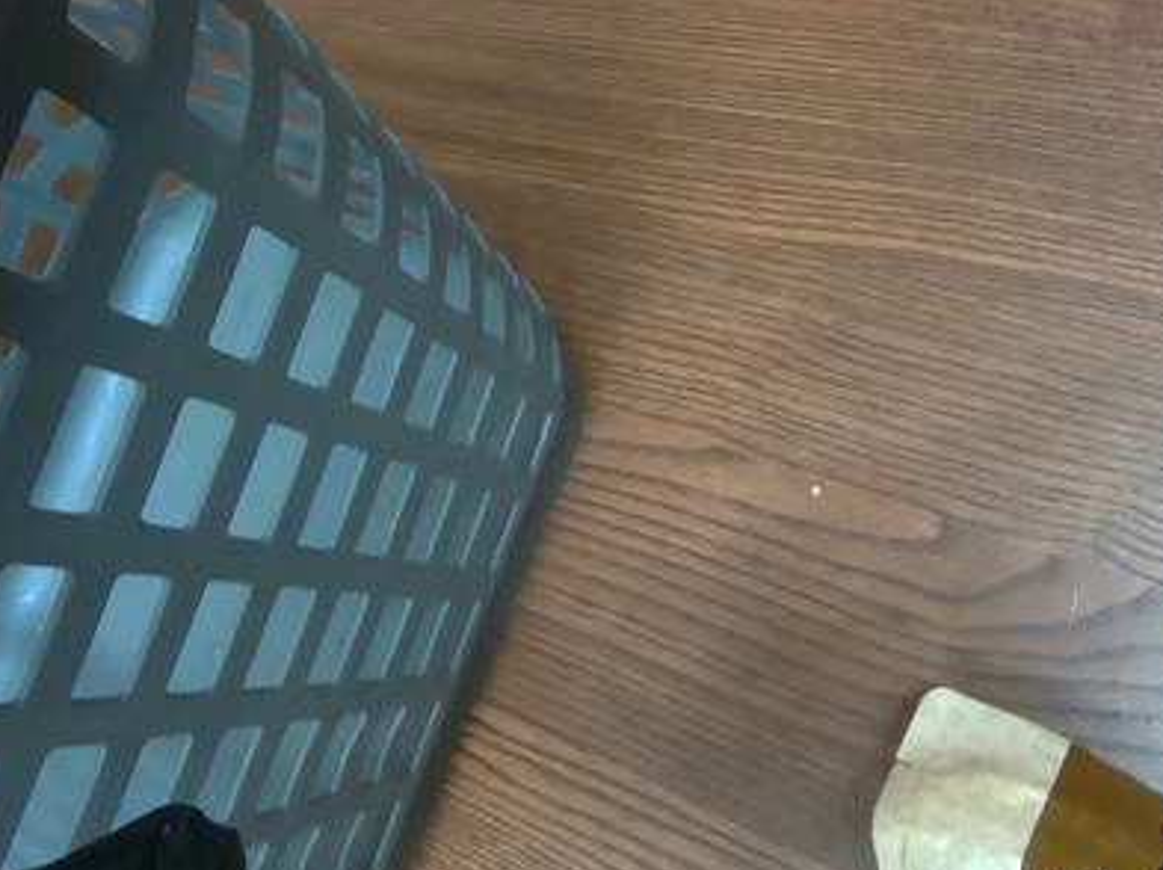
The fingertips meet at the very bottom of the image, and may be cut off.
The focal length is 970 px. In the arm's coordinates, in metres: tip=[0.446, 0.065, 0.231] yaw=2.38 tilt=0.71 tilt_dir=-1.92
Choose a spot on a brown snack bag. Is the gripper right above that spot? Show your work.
Brown snack bag: pixel (1019, 833)
Where the gripper would land: (905, 757)
Gap right in the image: about 0.031 m
Gap up in the image: about -0.018 m
Image right, in the arm's axes = (cos(yaw), sin(yaw)) = (cos(2.38), sin(2.38)) = (-0.724, 0.690)
Image up, in the arm's axes = (-sin(yaw), cos(yaw)) = (-0.690, -0.724)
Move = gap right * image right + gap up * image up = 0.031 * (-0.724, 0.690) + (-0.018) * (-0.690, -0.724) = (-0.010, 0.034) m
Target = tip + move = (0.446, 0.065) + (-0.010, 0.034) = (0.436, 0.099) m
Length of the move = sqrt((-0.010)^2 + 0.034^2) = 0.035 m
Lined up (within 0.02 m)? 0.035 >= 0.02, so no
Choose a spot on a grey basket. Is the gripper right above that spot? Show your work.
Grey basket: pixel (158, 409)
Where the gripper would land: (905, 757)
Gap right in the image: about -0.116 m
Gap up in the image: about 0.069 m
Image right, in the arm's axes = (cos(yaw), sin(yaw)) = (cos(2.38), sin(2.38)) = (-0.724, 0.690)
Image up, in the arm's axes = (-sin(yaw), cos(yaw)) = (-0.690, -0.724)
Move = gap right * image right + gap up * image up = -0.116 * (-0.724, 0.690) + 0.069 * (-0.690, -0.724) = (0.036, -0.130) m
Target = tip + move = (0.446, 0.065) + (0.036, -0.130) = (0.482, -0.065) m
Length of the move = sqrt(0.036^2 + (-0.130)^2) = 0.135 m
Lined up (within 0.02 m)? 0.135 >= 0.02, so no
